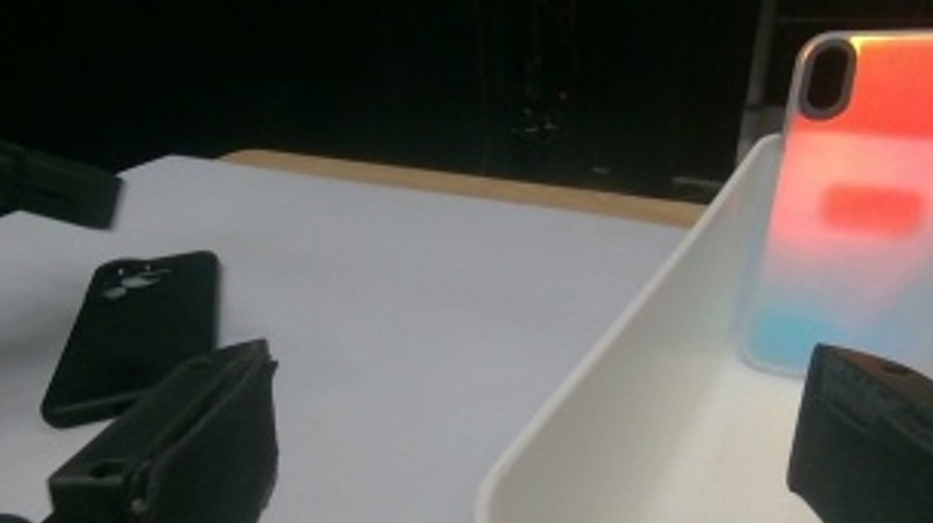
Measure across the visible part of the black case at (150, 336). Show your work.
Actual span ≈ 8.0 cm
Opposite edges: (64, 347), (219, 329)
Apparent span = √((219 − 64)² + (347 − 329)²) = 156 px
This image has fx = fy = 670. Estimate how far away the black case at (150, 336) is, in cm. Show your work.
Distance = focal length × actual span ÷ apparent span = 670 × 8.0 ÷ 156 = 34.4 cm
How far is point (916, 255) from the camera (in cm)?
27.9
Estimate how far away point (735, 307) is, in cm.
30.5
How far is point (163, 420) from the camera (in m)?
0.07
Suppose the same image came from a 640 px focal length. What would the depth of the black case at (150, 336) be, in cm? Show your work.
Distance = focal length × actual span ÷ apparent span = 640 × 8.0 ÷ 156 = 32.8 cm
